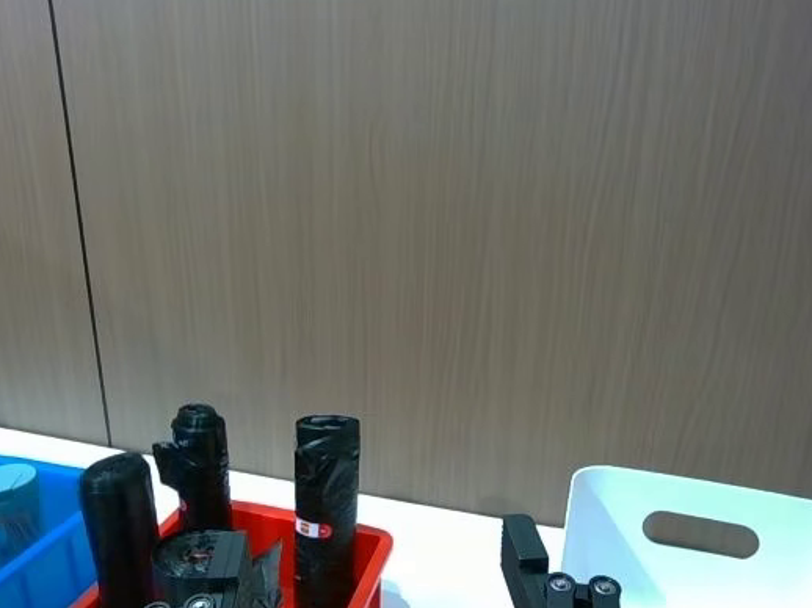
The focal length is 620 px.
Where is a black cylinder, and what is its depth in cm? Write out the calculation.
Position in the image: (325, 437)
Edge pixels: (297, 527), (353, 529)
Size in the image = √((353 - 297)² + (529 - 527)²) = 56 px
Real size ≈ 4.0 cm
Distance from the camera = focal length × real size / size in the image = 620 × 4.0 / 56 = 44.3 cm
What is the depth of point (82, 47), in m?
0.597
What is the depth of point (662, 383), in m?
0.530
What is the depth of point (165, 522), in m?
0.476
